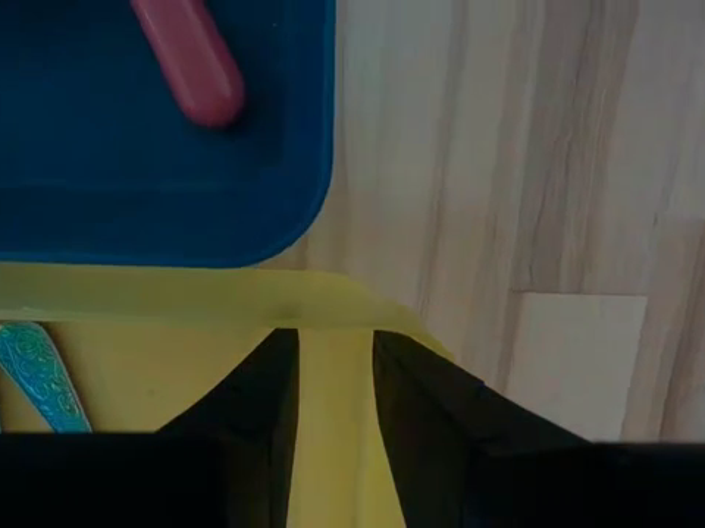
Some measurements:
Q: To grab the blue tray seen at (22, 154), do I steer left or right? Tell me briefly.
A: The answer is left.
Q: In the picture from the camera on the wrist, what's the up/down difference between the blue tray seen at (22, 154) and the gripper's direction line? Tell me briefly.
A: 0.039 m up in the wrist view.
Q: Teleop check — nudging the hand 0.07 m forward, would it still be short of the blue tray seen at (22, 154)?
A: no
